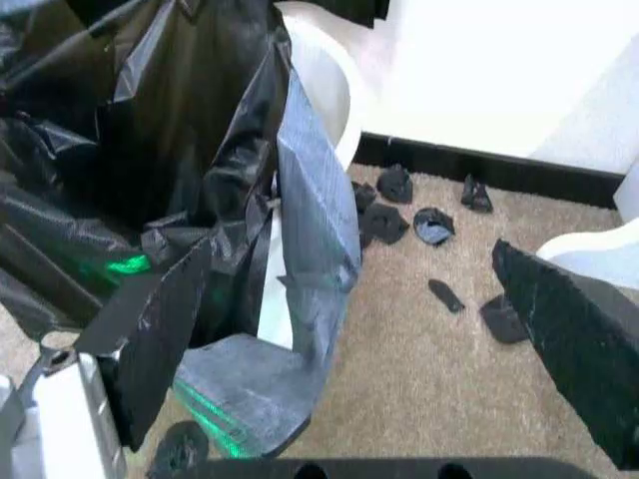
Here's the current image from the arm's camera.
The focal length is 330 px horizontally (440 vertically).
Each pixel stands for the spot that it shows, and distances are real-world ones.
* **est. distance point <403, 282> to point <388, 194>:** 14.6 cm
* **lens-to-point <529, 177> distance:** 56.8 cm
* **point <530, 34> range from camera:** 45.4 cm
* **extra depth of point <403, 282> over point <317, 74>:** 17.9 cm
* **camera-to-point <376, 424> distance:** 38.7 cm
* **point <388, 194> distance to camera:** 58.4 cm
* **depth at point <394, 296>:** 47.8 cm
